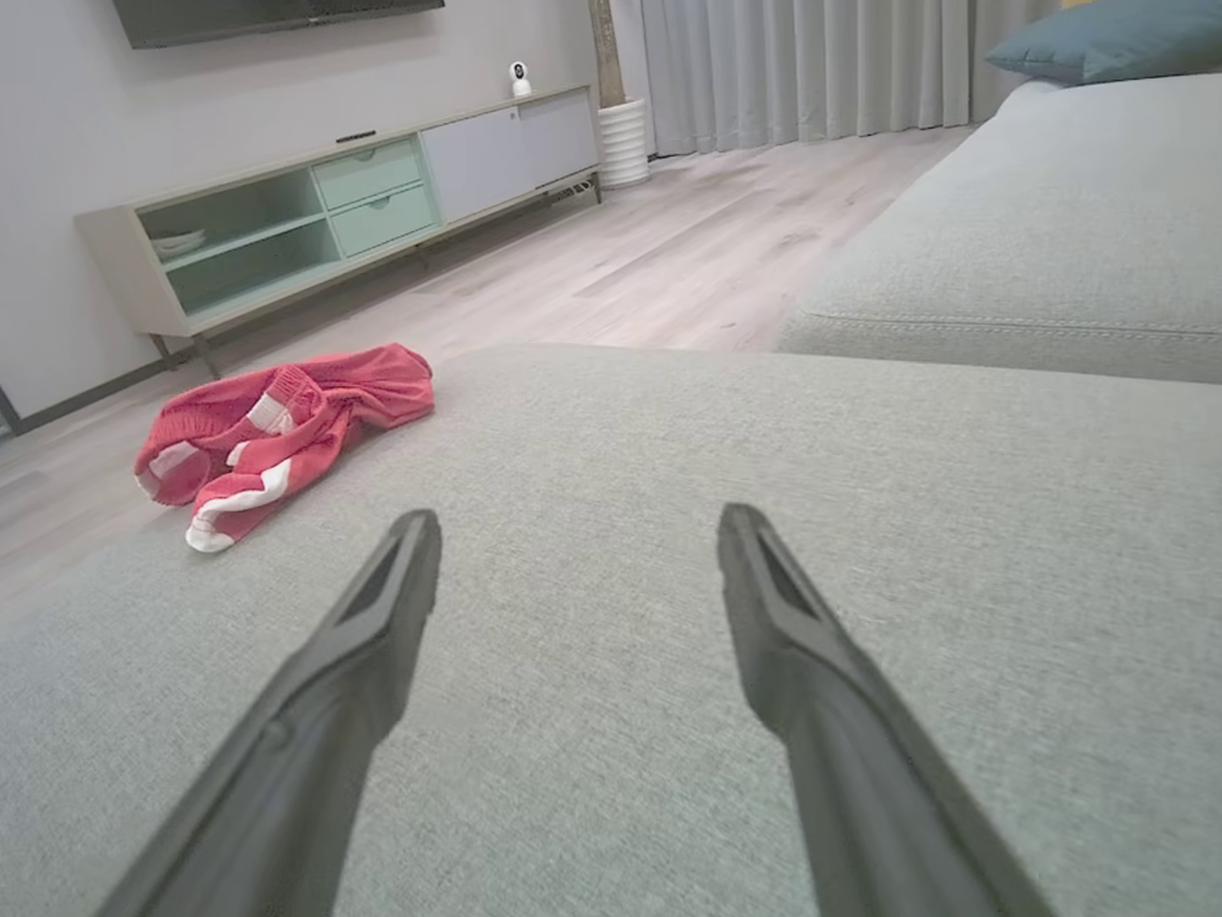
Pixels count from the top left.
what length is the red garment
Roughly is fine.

From one end to the other, the red garment is roughly 0.19 meters.

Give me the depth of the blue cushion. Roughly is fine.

The distance between the lens and the blue cushion is 1.15 meters.

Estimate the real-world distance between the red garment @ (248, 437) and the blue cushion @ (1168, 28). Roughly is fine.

The direct distance between the red garment @ (248, 437) and the blue cushion @ (1168, 28) works out to 1.62 meters.

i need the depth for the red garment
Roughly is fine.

The z-distance from the camera to the red garment is 0.41 meters.

